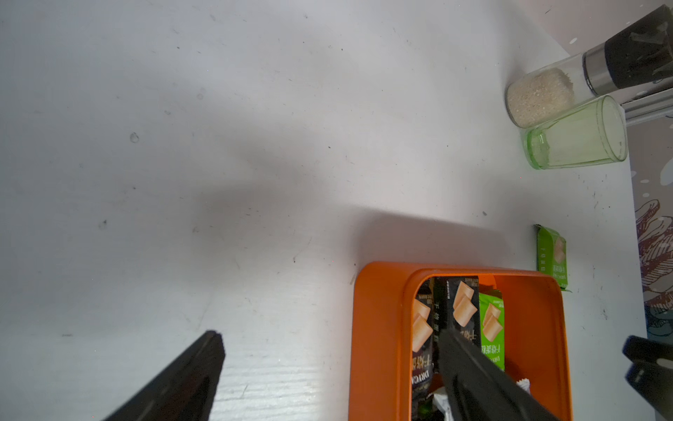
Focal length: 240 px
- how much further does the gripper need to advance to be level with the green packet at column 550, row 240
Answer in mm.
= 191
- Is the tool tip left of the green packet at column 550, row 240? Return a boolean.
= true
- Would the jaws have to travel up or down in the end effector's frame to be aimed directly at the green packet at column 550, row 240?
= down
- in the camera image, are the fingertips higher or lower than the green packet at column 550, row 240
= lower
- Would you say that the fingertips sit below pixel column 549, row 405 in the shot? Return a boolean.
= false
